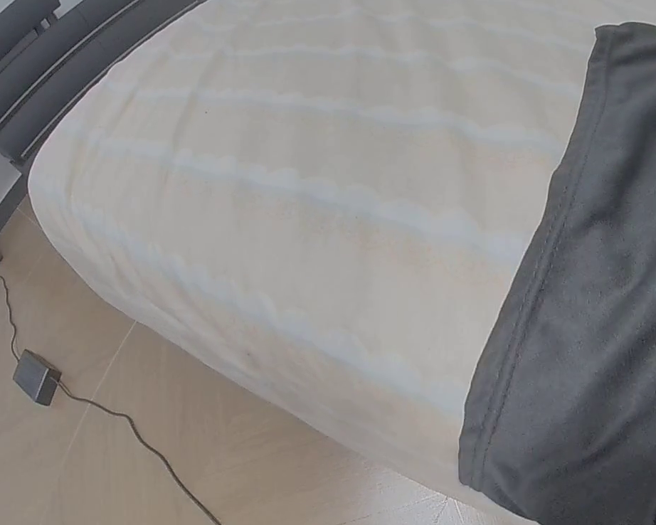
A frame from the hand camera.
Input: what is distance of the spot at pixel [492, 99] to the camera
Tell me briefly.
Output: Close to 22.7 centimetres.
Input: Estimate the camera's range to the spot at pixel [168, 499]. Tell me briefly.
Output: 61.3 centimetres from the camera.
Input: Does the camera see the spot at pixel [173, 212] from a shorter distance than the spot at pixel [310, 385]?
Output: No.
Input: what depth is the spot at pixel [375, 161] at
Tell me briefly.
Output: Somewhere near 22.3 centimetres.
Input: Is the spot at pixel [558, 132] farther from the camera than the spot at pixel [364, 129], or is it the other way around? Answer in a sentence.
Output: I'd go with the spot at pixel [364, 129].
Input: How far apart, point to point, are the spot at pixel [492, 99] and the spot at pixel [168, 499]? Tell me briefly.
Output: Somewhere around 78.3 centimetres.
